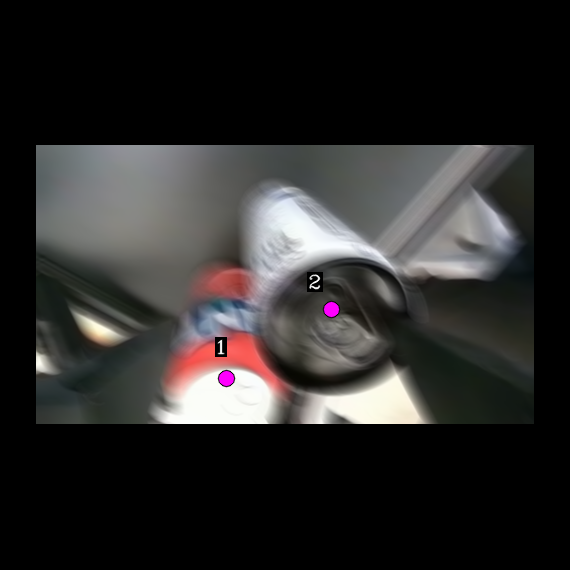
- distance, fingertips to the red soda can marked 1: 6cm
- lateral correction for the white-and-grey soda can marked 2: right
